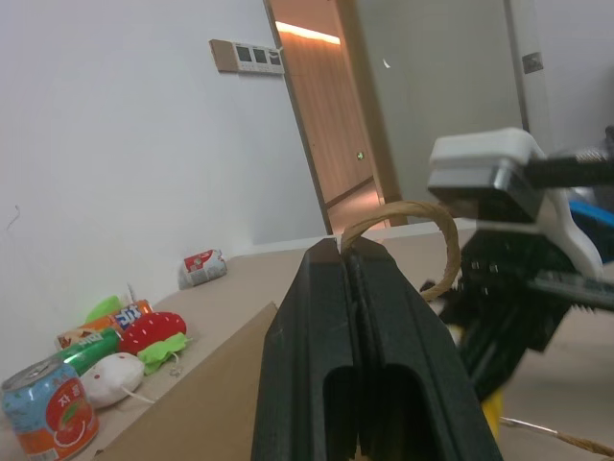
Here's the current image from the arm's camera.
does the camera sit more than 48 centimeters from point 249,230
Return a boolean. True
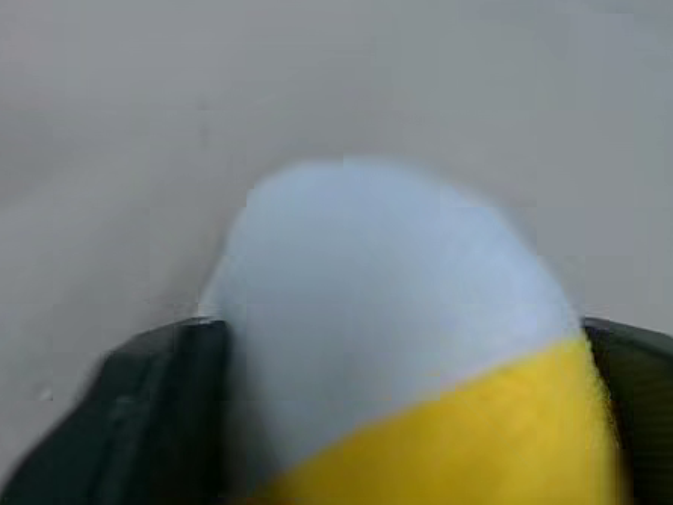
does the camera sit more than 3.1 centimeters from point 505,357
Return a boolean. True
